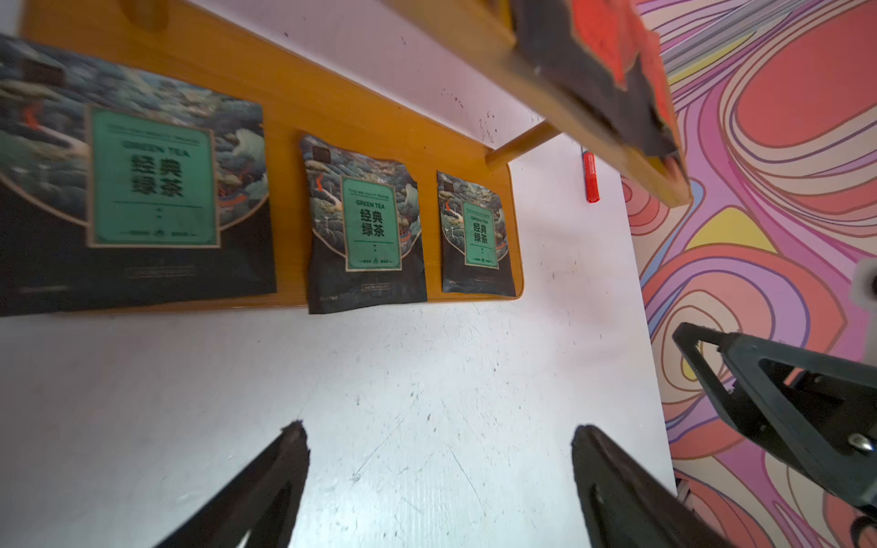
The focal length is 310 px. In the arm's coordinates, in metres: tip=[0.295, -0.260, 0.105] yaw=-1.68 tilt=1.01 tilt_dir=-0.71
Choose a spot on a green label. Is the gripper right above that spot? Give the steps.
Green label: at (153, 187)
Going straight down, the gripper lands at: (323, 413)
Offset right in the image ≈ -0.084 m
Offset up in the image ≈ 0.084 m
Image right, in the arm's axes = (cos(yaw), sin(yaw)) = (cos(-1.68), sin(-1.68)) = (-0.109, -0.994)
Image up, in the arm's axes = (-sin(yaw), cos(yaw)) = (0.994, -0.109)
Move = offset right · image right + offset up · image up = -0.084 · (-0.109, -0.994) + 0.084 · (0.994, -0.109) = (0.093, 0.074) m
New position = tip + move = (0.295, -0.260) + (0.093, 0.074) = (0.388, -0.186) m
Distance to move = √(0.093² + 0.074²) = 0.119 m
Lined up (within 0.02 m)? 0.119 ≥ 0.02, so no
